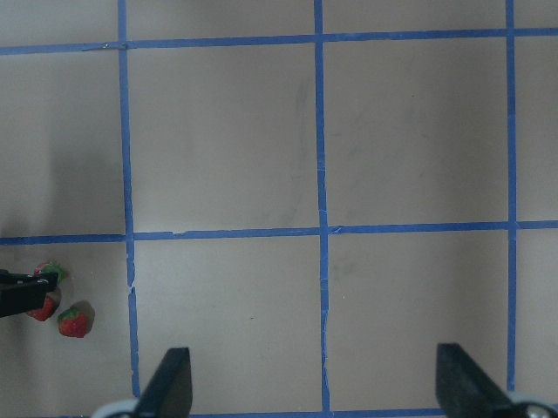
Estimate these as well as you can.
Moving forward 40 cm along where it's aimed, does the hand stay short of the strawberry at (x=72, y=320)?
no
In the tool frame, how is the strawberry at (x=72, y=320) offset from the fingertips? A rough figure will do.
It's 26 cm to the left, 11 cm down and 31 cm forward in the gripper's frame.
